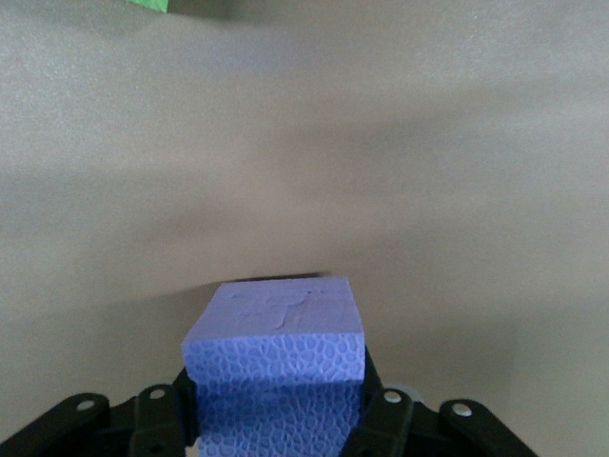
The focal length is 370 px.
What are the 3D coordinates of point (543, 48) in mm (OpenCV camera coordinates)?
(111, -87, 172)

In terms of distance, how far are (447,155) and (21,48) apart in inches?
7.35

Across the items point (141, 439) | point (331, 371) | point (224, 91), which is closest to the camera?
point (141, 439)

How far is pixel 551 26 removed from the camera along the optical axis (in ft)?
0.557

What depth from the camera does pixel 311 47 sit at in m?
0.157

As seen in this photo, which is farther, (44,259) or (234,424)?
(44,259)

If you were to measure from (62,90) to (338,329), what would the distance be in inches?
5.67

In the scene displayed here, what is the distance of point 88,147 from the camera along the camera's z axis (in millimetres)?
155

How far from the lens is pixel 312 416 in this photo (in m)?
0.131

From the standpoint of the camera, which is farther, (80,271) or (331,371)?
(80,271)

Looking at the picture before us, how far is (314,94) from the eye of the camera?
0.163 metres

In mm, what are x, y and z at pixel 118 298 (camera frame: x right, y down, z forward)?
(-91, 32, 177)

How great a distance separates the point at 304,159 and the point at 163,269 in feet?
0.280

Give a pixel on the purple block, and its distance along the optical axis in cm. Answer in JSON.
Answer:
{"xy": [275, 351], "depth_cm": 12.6}

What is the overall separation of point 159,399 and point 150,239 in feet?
0.267

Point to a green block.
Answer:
(150, 5)

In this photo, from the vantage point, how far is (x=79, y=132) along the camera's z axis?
6.03 inches

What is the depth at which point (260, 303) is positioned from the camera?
0.155 metres

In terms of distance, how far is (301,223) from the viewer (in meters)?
0.180
